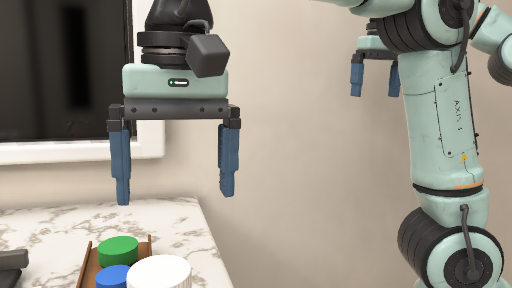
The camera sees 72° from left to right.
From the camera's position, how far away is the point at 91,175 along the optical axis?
0.818m

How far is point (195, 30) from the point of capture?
31.6 cm

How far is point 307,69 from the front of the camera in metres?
0.927

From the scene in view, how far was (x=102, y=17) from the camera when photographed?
2.348ft

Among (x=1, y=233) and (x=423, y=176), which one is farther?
(x=1, y=233)

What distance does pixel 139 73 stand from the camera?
307 millimetres

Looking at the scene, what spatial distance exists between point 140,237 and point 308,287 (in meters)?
0.618

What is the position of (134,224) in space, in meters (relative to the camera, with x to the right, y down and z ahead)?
(-0.254, 0.168, 0.732)

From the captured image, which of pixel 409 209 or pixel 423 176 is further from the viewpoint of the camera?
pixel 409 209

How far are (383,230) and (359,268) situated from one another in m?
0.145

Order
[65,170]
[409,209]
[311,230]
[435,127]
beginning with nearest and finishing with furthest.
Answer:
[435,127], [65,170], [311,230], [409,209]

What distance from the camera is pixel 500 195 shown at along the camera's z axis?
4.132 feet

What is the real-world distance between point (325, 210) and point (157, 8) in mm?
857

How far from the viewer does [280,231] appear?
100.8cm

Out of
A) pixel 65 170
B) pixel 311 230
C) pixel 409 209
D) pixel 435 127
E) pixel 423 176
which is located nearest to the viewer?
pixel 435 127

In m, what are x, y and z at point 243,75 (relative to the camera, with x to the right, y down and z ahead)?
(-0.031, -0.172, 0.877)

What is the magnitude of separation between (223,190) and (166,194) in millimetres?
548

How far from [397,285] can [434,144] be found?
3.089 feet

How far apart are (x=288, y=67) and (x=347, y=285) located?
0.722 metres

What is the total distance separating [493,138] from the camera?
3.898ft

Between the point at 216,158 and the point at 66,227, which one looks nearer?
the point at 66,227

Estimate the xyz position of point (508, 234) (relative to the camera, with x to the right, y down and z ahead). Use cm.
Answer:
(95.1, 34.1, 131.9)

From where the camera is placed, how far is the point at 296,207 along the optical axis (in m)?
1.008
